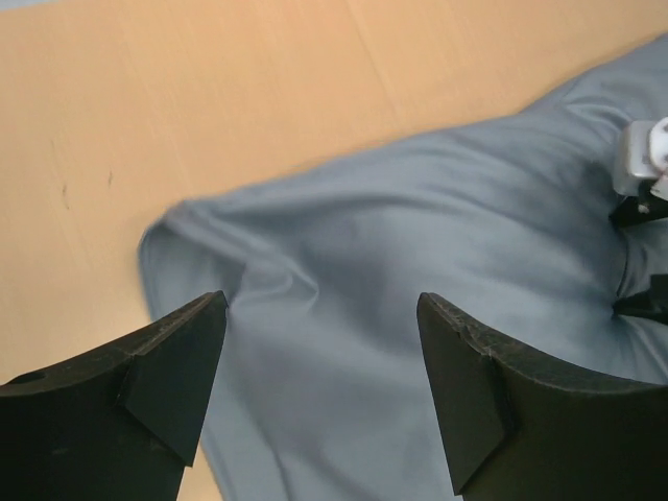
Between the point at 611,357 and the point at 254,447, the lens is nearest to the point at 254,447.
The depth of the cloth at 397,261 is 34 centimetres.
When the point at 95,362 and the point at 302,108 are compared by distance to the camera, the closer is the point at 95,362.
